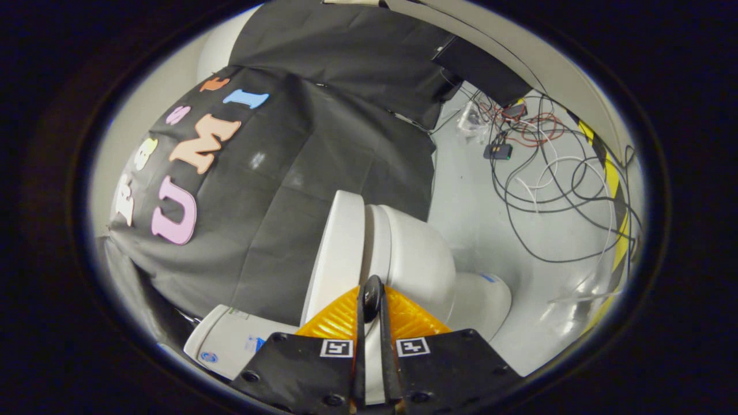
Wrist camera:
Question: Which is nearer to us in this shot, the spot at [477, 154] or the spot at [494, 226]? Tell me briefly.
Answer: Going with the spot at [494, 226].

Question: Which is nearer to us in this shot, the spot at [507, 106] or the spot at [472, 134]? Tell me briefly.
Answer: Going with the spot at [507, 106].

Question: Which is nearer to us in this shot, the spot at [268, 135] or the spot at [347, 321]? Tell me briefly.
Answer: Going with the spot at [347, 321].

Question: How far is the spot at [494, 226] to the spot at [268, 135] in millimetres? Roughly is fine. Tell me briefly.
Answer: About 1017 millimetres.

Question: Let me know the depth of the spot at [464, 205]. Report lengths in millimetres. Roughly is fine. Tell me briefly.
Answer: Looks like 665 millimetres.

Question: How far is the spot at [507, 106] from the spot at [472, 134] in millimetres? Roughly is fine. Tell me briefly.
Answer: Close to 246 millimetres.

